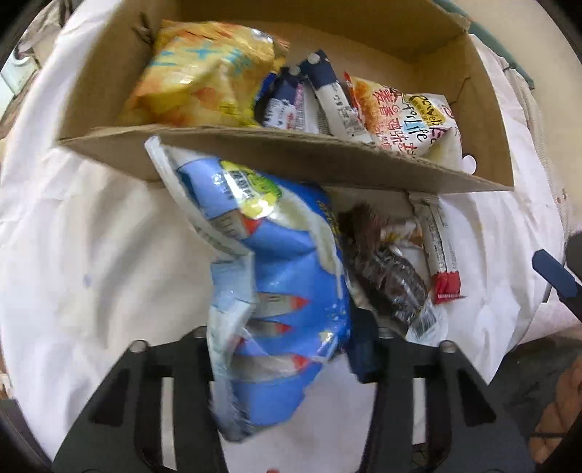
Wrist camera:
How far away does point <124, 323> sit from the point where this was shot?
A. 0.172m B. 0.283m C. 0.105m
C. 0.105m
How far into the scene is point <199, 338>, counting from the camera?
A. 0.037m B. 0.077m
B. 0.077m
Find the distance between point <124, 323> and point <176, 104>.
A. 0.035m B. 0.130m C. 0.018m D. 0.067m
B. 0.130m
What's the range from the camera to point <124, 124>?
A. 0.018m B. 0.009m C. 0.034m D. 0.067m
D. 0.067m
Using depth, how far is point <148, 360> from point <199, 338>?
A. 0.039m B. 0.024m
B. 0.024m
